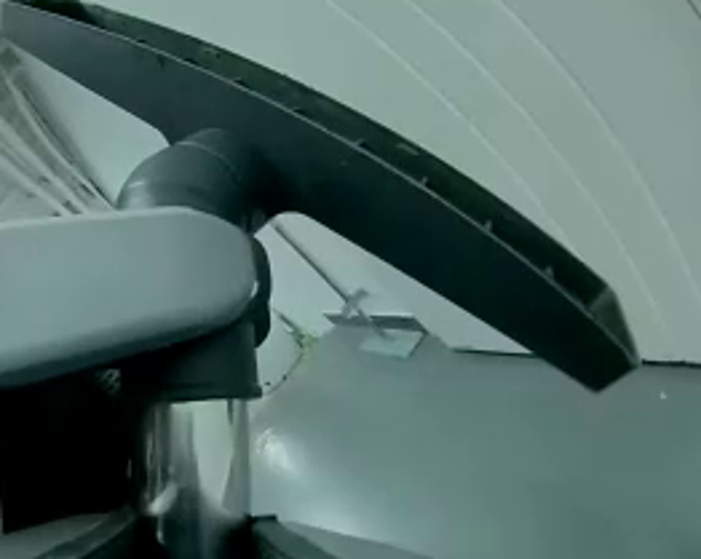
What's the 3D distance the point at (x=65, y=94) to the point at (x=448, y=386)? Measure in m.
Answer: 2.10 meters
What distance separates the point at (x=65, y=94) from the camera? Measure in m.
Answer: 1.59 meters
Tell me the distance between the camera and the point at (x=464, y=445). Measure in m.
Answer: 0.96 meters
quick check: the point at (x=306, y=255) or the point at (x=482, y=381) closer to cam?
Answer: The point at (x=482, y=381)
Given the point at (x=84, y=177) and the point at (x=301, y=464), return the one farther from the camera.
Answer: The point at (x=84, y=177)
